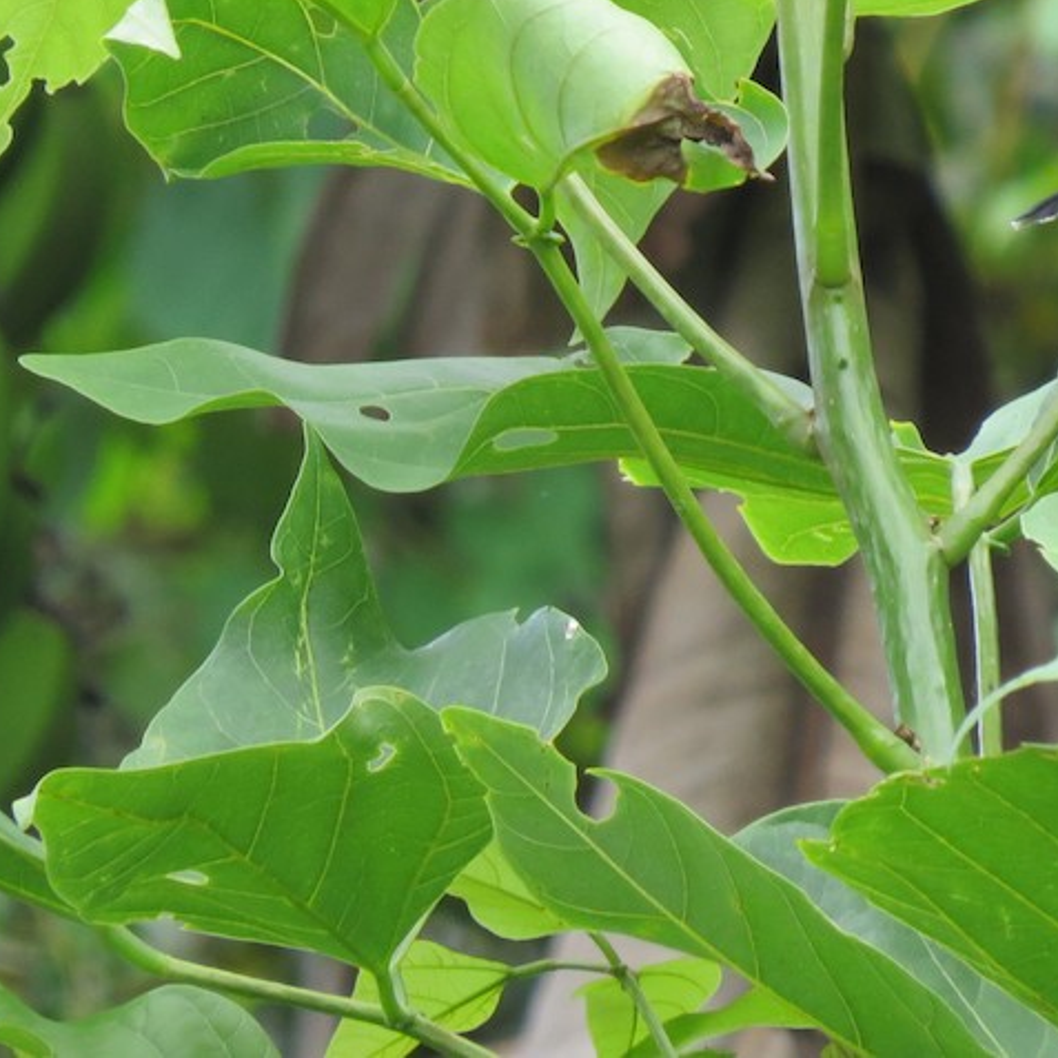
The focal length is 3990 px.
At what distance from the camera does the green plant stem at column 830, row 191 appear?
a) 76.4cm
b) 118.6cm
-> b)
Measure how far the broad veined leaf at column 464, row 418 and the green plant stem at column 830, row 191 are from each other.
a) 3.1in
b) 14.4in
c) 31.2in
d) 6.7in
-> d)
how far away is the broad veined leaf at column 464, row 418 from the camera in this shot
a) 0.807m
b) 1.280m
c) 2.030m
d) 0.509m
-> b)
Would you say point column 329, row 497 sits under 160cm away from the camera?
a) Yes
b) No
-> a)
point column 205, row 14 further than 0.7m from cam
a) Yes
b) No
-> a)
